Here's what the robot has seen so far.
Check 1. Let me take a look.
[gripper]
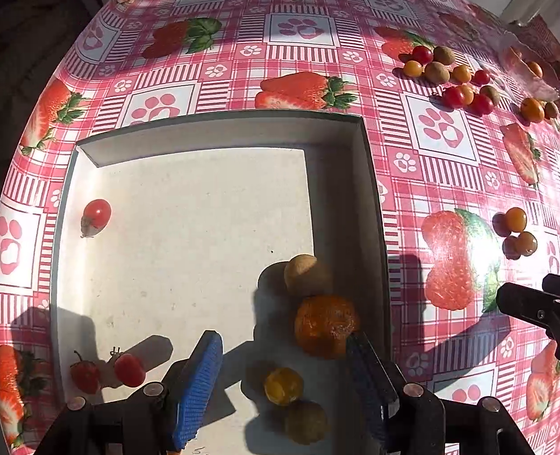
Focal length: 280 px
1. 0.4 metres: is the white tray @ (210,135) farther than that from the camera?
no
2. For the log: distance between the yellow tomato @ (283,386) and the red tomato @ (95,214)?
roughly 0.170 metres
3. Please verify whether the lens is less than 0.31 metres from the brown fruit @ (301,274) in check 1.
yes
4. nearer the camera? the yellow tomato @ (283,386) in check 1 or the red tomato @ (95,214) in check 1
the yellow tomato
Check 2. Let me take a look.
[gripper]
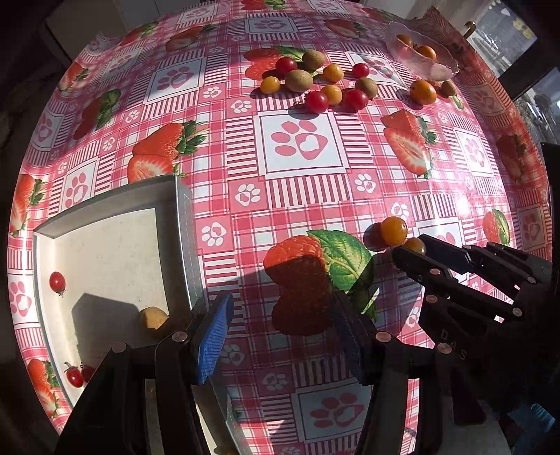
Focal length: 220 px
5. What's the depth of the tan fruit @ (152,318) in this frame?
roughly 0.129 metres
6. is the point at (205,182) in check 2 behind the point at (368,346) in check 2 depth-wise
yes
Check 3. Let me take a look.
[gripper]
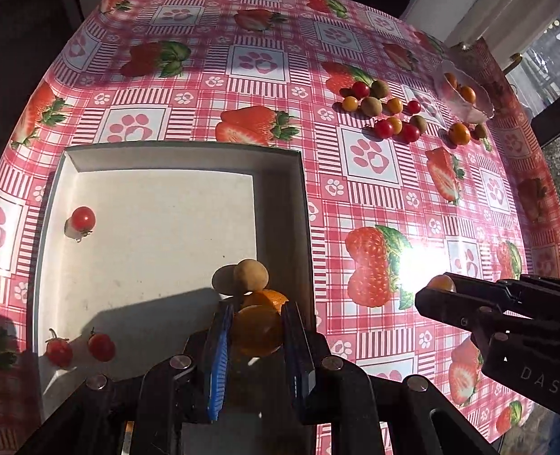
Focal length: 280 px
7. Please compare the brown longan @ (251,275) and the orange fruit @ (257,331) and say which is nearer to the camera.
the orange fruit
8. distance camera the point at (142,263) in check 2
roughly 0.154 metres
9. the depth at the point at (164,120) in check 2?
roughly 0.176 metres
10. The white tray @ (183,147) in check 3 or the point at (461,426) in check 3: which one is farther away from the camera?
the white tray @ (183,147) in check 3
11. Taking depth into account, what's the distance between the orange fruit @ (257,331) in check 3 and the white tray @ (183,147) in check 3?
roughly 0.167 metres
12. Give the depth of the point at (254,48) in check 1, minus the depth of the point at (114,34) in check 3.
-0.040 metres
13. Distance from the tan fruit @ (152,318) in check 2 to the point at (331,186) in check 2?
roughly 0.173 metres
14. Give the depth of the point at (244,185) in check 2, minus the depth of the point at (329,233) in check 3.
-0.085 metres
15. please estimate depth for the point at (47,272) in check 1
roughly 0.166 metres
